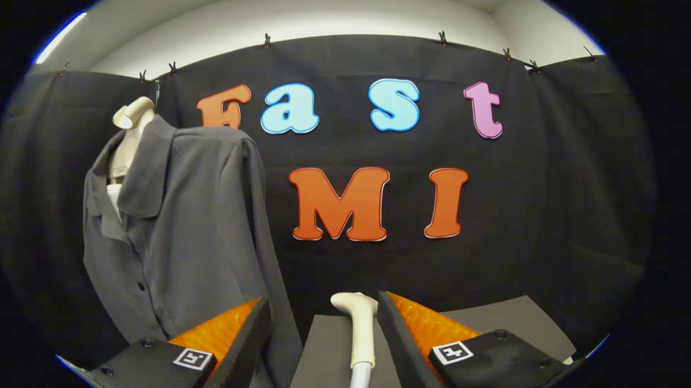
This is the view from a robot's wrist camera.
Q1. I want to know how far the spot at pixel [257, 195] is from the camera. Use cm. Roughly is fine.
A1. The spot at pixel [257, 195] sits about 25 cm away.

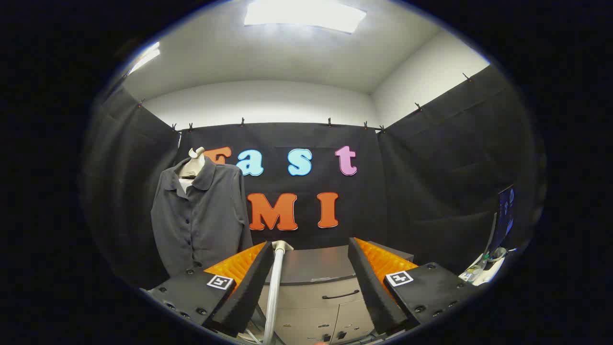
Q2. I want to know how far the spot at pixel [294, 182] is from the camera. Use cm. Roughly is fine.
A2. The spot at pixel [294, 182] sits about 120 cm away.

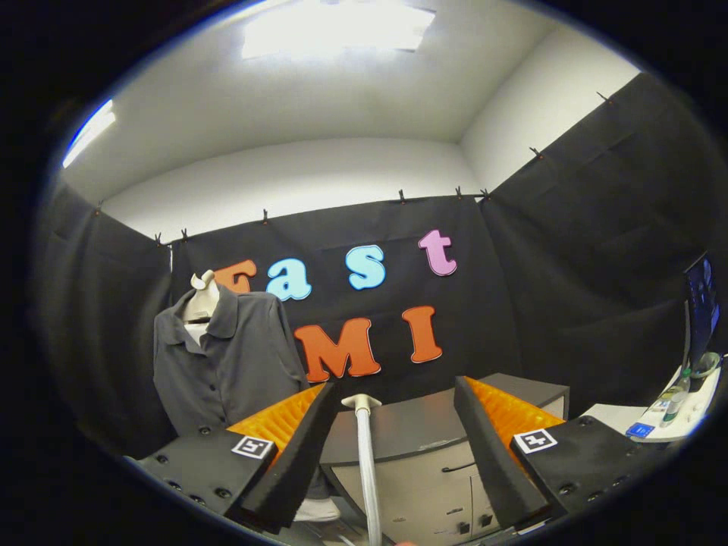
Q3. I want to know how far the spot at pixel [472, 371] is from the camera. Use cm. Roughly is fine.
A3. The spot at pixel [472, 371] sits about 110 cm away.

